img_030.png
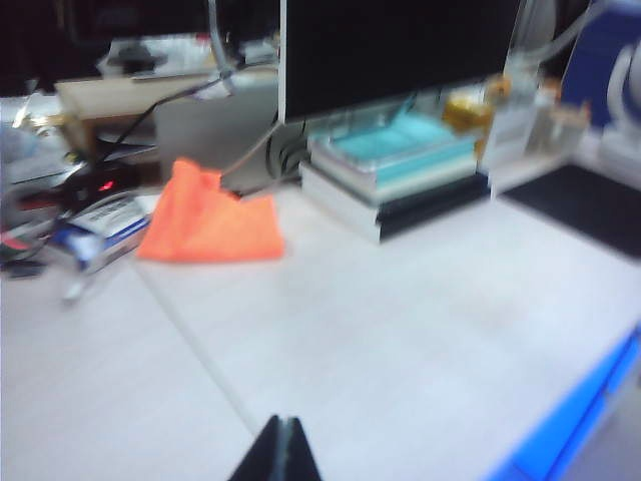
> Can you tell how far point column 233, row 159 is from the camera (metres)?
Point column 233, row 159 sits about 0.799 m away.
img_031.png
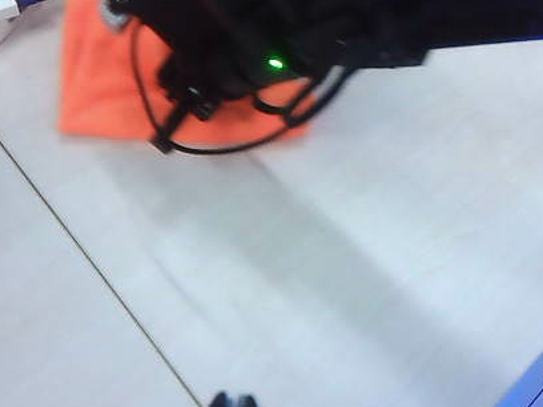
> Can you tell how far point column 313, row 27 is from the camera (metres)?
0.360 m from the camera.
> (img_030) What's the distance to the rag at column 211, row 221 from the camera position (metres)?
It's roughly 0.674 m from the lens.
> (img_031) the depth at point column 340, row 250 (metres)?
About 0.506 m.
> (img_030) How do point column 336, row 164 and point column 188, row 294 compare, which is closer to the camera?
That would be point column 188, row 294.
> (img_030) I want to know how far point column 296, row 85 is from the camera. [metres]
The camera is 0.594 m from point column 296, row 85.
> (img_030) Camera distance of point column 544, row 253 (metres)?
The camera is 0.732 m from point column 544, row 253.
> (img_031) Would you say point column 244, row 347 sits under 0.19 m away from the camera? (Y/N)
N
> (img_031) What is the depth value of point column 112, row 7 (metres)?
0.438 m or so.
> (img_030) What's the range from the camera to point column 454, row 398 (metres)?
The camera is 0.477 m from point column 454, row 398.
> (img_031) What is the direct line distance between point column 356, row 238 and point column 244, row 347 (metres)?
That's roughly 0.131 m.
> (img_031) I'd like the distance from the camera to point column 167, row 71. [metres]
Its depth is about 0.479 m.
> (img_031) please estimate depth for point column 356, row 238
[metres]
Looks like 0.512 m.
